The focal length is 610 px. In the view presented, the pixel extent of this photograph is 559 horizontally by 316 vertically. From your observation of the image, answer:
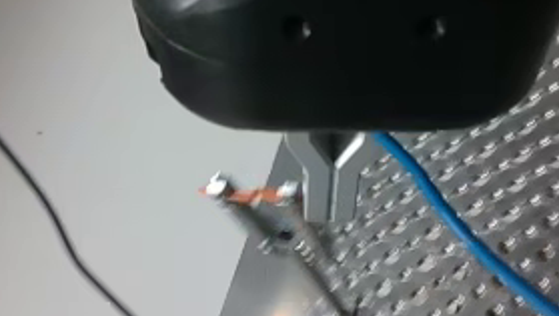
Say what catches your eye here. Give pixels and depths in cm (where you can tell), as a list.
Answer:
- clip (255, 197): 21.5 cm
- thin black wire (9, 157)
- cable (503, 279)

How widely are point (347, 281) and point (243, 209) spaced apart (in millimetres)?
152

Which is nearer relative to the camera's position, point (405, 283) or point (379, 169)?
point (405, 283)

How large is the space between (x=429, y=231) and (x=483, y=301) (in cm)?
5.0

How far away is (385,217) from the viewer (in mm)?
367

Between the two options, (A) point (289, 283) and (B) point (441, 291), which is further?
(A) point (289, 283)

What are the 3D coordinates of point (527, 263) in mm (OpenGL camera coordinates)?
(136, -58, -332)

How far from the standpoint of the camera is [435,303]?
1.097ft

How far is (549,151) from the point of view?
1.182 ft

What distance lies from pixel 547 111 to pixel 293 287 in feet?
0.618

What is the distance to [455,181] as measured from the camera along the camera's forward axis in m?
0.367

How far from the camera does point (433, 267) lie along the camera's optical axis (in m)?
0.345

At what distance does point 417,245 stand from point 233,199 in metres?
0.173

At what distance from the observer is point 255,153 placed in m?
0.447

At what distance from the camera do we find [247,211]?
0.228m

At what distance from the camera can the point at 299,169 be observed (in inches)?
15.82

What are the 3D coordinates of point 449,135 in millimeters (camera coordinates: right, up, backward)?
(107, 14, -383)
